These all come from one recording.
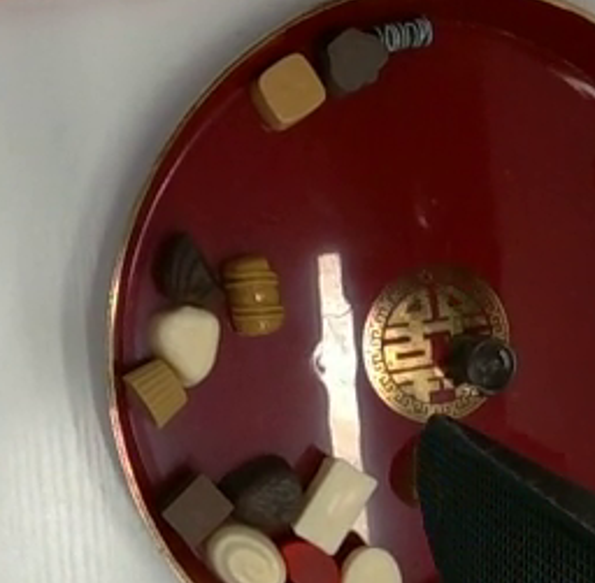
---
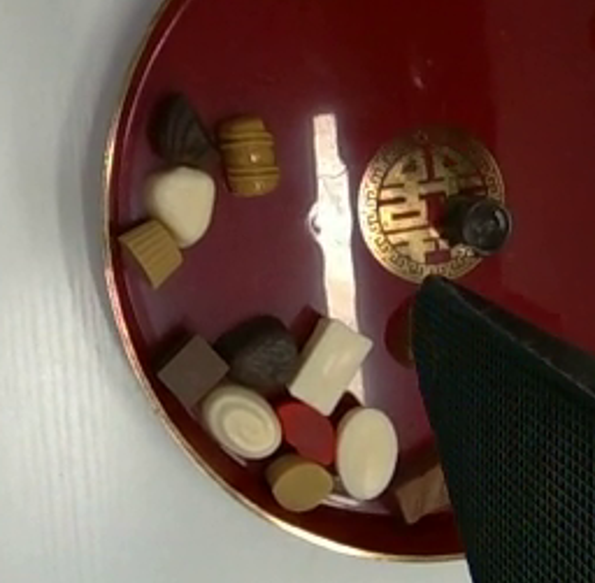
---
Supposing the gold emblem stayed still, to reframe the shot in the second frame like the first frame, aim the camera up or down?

Up

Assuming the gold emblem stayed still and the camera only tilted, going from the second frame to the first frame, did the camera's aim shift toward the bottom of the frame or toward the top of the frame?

Toward the top of the frame

